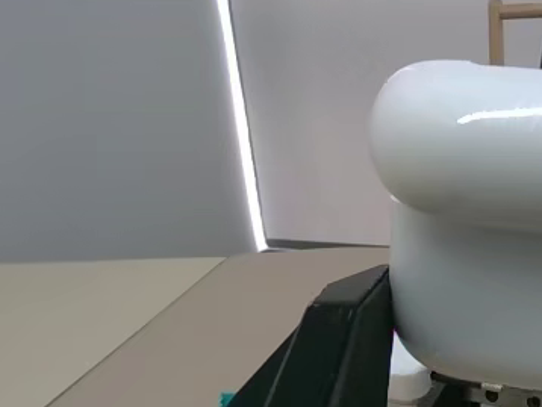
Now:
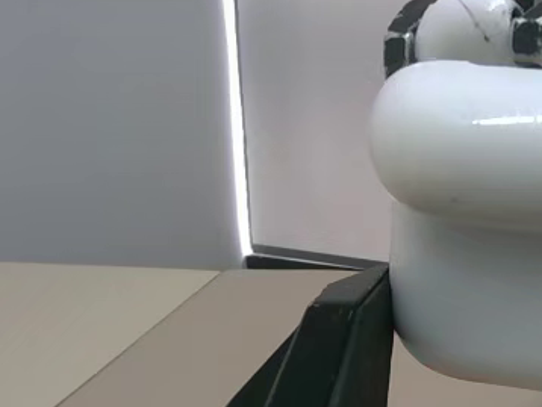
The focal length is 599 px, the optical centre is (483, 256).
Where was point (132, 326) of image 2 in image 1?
[151, 307]
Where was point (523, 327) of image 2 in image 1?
moved
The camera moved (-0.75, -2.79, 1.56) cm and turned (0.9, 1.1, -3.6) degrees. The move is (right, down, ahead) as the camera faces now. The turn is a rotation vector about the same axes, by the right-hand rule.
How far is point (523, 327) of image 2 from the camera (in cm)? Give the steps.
Match in image 1: it moved, so can't triangulate
Depth ≈ 9.1 cm
